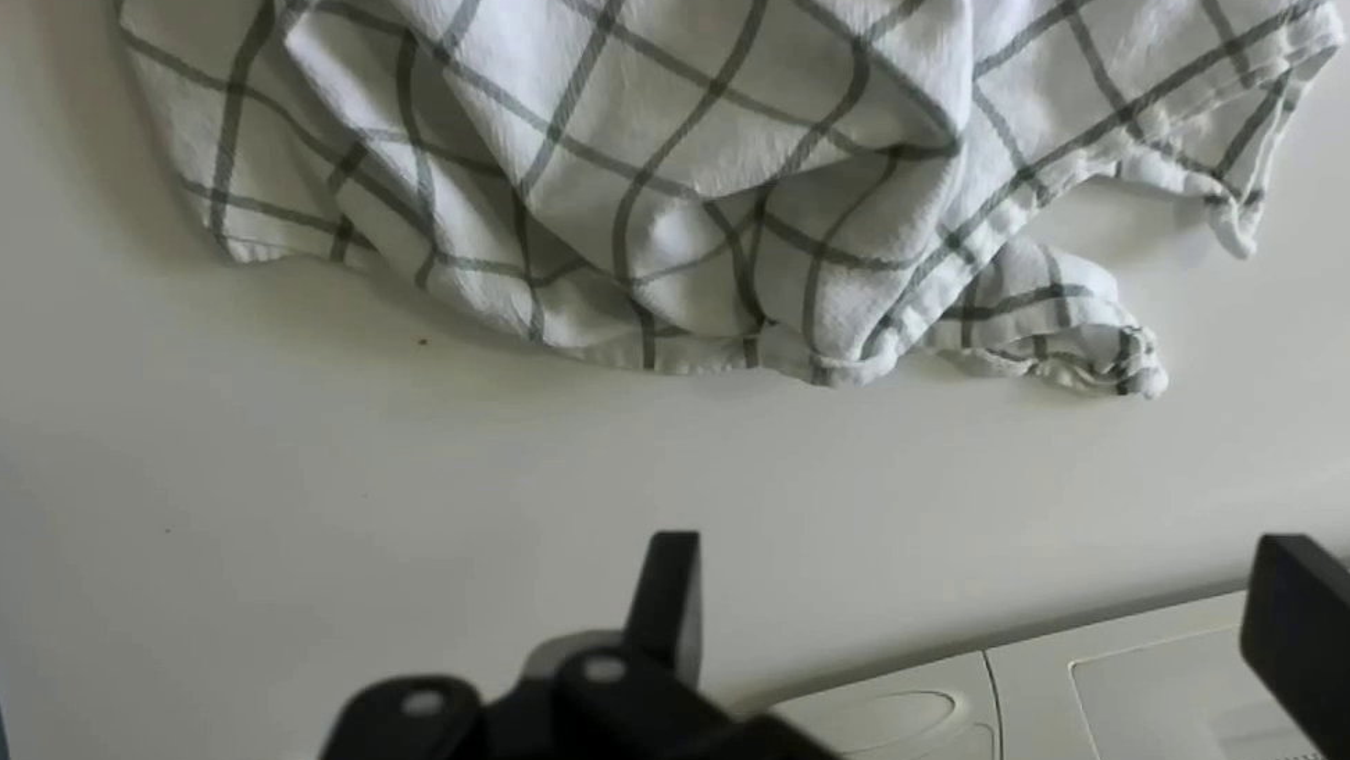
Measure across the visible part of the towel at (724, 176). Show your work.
Real size ~ 35.8 cm
Opposite edges: (178, 176), (1267, 176)
Size in the image = 1267 - 178 = 1089 px
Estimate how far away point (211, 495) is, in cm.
39.8
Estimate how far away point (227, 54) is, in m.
0.31
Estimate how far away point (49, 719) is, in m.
0.45
